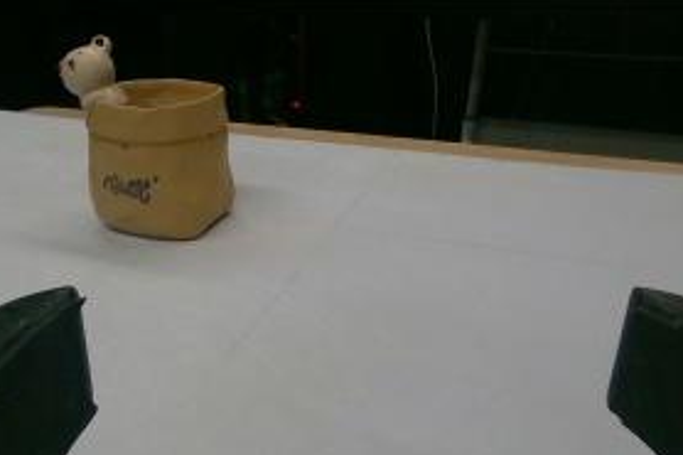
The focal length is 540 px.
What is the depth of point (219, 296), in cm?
25.9
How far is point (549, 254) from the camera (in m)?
0.28
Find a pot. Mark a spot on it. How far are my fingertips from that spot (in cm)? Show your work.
Where the fingertips would meet: at (345, 321), depth ≈ 11.2 cm
Pot: at (158, 156), depth ≈ 28.2 cm
Ahead = object depth - fingertip depth = 28.2 - 11.2 = 17.0 cm
Right of the fingertips ≈ -8.5 cm
Down from the fingertips ≈ -7.7 cm
Straight-line distance = √(ahead² + right² + down²) = √(17.0² + (-8.5)² + (-7.7)²) = 20.5 cm
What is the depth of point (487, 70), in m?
1.57
